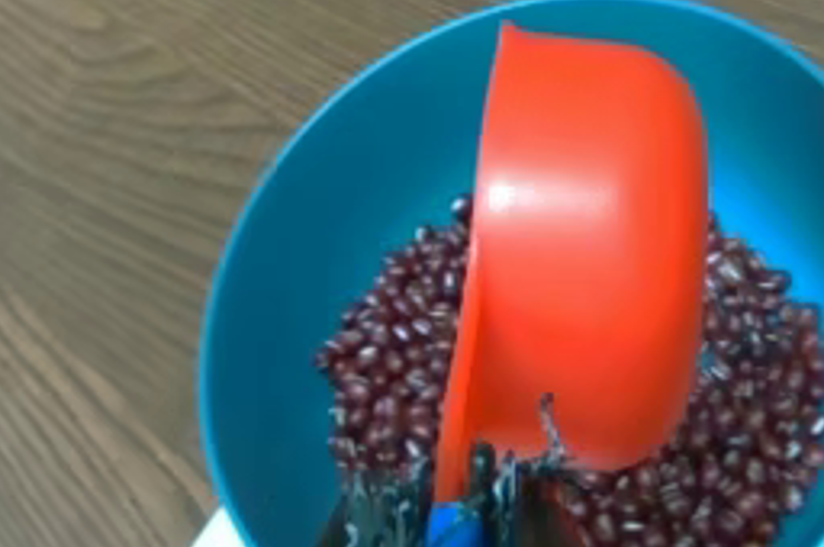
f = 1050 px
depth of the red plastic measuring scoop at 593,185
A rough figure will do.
126mm.
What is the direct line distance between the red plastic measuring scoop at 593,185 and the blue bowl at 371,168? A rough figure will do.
178mm.
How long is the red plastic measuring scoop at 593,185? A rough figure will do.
52mm.
